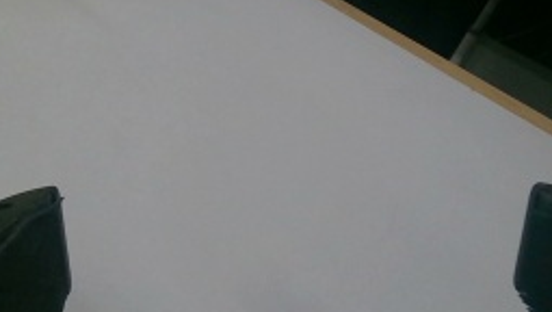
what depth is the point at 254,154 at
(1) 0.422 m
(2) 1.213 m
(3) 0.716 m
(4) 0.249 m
(4) 0.249 m
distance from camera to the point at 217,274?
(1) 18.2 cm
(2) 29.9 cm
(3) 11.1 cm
(1) 18.2 cm
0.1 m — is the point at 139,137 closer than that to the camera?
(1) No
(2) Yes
(1) No
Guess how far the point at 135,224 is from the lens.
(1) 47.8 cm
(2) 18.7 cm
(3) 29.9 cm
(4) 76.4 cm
(2) 18.7 cm
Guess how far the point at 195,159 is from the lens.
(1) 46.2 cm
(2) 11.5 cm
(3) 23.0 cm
(3) 23.0 cm
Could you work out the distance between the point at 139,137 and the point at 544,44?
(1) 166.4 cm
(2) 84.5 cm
(1) 166.4 cm
